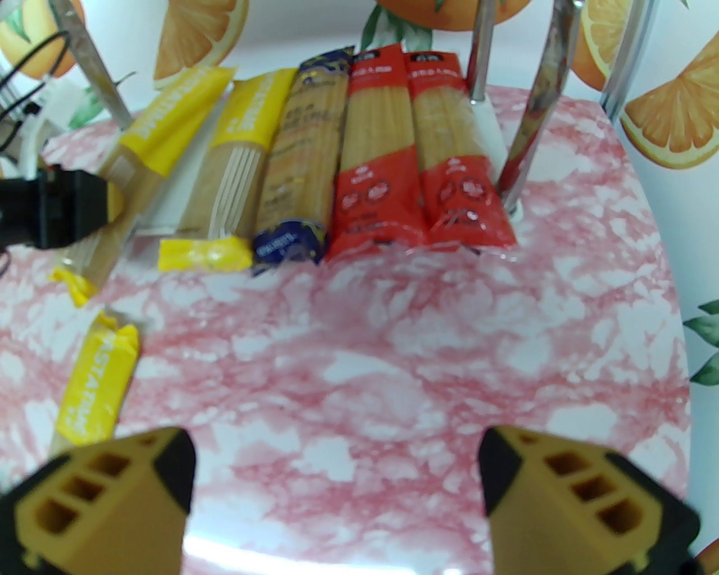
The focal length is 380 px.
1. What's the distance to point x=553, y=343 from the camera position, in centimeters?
Roughly 31.0 cm.
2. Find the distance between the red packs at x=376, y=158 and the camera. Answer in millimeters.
Roughly 288 mm.
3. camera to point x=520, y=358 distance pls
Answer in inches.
Roughly 12.2 in.
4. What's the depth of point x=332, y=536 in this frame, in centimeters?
Roughly 26.0 cm.
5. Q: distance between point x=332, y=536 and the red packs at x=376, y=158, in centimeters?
Roughly 32.0 cm.
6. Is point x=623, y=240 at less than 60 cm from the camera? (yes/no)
Yes.
